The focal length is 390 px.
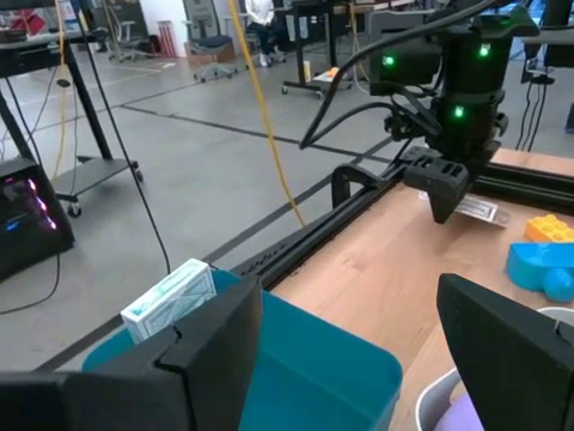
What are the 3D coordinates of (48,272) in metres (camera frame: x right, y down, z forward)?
(-1.188, 0.284, 1.994)

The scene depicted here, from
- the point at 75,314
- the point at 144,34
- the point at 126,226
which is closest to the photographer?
the point at 75,314

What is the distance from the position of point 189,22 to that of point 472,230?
19.213ft

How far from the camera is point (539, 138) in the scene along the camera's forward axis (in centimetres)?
263.0

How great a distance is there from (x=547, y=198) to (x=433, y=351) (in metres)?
0.283

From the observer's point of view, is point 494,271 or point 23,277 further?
point 23,277

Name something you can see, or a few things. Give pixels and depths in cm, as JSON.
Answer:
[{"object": "card pack", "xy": [171, 298], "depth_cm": 27.4}]

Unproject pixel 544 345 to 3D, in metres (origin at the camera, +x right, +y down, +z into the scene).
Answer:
(0.043, 0.022, 0.062)

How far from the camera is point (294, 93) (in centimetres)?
445.5

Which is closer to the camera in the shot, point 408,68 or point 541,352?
point 541,352

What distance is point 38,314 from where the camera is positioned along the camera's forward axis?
1733mm

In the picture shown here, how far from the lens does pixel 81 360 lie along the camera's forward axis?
4.826ft

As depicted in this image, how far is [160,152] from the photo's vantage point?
328.1cm

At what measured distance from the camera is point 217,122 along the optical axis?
382.4 centimetres

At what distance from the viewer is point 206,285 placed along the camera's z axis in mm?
301

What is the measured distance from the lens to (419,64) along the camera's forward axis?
0.350 metres

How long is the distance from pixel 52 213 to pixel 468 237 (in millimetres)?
2207
